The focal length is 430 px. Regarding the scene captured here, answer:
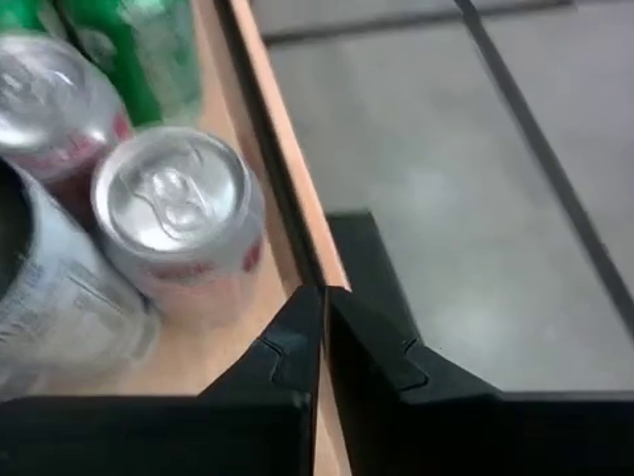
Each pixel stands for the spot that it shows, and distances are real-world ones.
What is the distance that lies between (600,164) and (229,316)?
5.855ft

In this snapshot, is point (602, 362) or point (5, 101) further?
point (602, 362)

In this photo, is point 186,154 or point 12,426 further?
point 186,154

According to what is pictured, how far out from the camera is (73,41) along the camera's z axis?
8.47 inches

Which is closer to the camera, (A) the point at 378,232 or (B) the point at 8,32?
(B) the point at 8,32

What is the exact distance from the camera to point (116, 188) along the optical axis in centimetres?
14.9

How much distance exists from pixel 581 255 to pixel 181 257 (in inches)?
63.53

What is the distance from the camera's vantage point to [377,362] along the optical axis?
0.223 feet

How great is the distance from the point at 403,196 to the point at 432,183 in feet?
0.400

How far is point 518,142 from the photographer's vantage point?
161.3 cm

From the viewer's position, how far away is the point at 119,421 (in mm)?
35

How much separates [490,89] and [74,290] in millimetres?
1831

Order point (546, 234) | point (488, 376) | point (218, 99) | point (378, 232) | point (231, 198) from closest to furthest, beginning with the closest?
point (231, 198)
point (218, 99)
point (378, 232)
point (488, 376)
point (546, 234)

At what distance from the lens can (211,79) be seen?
31.1 cm

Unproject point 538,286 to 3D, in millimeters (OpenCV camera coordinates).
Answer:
(704, 153, 1408)

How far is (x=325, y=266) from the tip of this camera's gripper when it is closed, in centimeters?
31.4

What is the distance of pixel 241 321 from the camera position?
0.863 ft

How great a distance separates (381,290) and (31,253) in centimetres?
72.8

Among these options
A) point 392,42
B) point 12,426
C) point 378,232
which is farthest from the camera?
point 392,42

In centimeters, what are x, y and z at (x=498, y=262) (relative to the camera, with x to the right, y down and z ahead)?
(58.5, 7.8, 142.3)

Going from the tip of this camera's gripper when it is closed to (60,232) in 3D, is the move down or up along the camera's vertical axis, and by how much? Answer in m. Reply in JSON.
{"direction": "up", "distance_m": 0.019}

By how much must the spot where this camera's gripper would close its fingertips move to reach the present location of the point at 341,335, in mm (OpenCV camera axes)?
(2, 2, -23)

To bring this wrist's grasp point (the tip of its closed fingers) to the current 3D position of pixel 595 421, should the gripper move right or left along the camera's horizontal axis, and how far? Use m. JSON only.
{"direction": "right", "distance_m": 0.020}

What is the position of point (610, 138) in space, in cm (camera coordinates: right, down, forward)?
(110.8, -37.7, 167.2)

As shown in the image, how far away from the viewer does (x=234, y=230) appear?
152 mm

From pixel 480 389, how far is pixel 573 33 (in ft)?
7.439

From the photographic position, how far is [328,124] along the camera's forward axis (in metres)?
1.531
